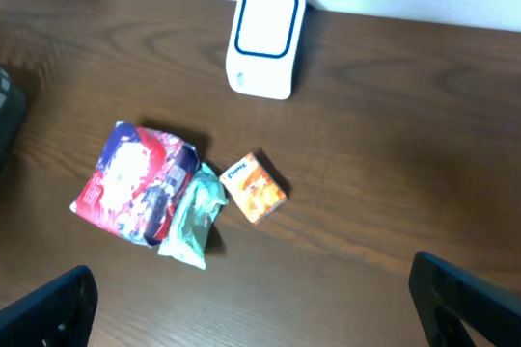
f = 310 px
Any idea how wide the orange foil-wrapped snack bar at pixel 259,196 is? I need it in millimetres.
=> Width-wise, the orange foil-wrapped snack bar at pixel 259,196 comes in at 51 mm.
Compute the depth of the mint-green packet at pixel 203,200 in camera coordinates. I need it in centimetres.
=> Along the camera's viewing axis, the mint-green packet at pixel 203,200 is 37.3 cm out.
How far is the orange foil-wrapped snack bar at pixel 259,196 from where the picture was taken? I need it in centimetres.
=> The camera sees the orange foil-wrapped snack bar at pixel 259,196 at a depth of 37.5 cm.
